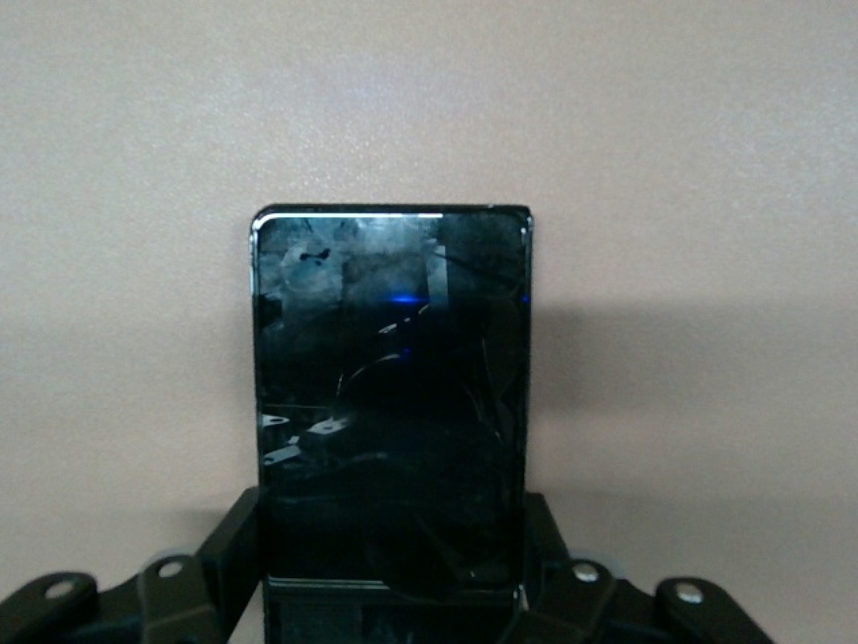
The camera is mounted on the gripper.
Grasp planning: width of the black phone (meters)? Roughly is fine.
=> 0.07 meters
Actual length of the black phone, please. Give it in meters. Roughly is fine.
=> 0.10 meters
